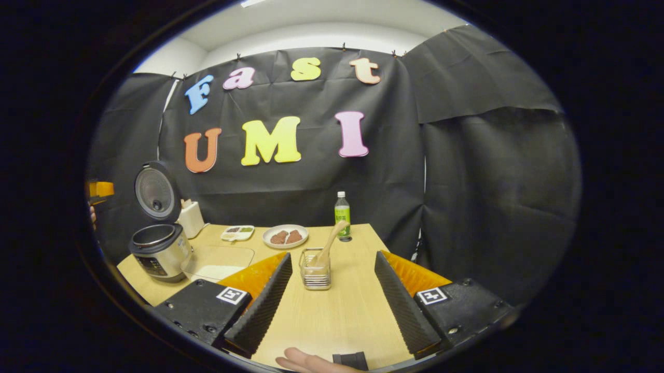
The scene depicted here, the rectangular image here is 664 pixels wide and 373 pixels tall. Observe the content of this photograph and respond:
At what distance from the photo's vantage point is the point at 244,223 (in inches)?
34.42

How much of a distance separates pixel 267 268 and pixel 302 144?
0.84 metres

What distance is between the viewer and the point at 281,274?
4.32 inches

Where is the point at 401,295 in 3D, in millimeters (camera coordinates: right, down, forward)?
(41, 71, 74)

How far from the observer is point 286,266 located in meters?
0.13

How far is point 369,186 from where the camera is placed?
36.21 inches

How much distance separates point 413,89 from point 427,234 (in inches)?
42.94

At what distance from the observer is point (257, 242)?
0.62 meters

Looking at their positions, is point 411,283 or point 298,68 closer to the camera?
point 411,283

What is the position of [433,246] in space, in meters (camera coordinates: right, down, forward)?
(0.639, 0.402, 0.852)

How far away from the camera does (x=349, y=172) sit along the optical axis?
896mm

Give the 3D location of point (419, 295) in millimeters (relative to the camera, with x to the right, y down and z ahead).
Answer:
(47, 63, 63)

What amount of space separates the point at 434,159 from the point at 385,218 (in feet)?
1.63

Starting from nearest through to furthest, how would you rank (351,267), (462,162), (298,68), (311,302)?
1. (311,302)
2. (351,267)
3. (462,162)
4. (298,68)

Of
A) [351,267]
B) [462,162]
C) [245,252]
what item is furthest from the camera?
[462,162]

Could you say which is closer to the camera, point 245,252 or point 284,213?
point 245,252

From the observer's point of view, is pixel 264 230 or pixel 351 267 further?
pixel 264 230

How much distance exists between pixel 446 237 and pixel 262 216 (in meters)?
1.07

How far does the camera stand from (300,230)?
720mm

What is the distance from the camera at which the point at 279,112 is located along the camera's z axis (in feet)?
2.72

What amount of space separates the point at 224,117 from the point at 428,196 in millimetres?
1371

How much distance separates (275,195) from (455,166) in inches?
38.40

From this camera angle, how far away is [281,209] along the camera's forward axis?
0.89 m
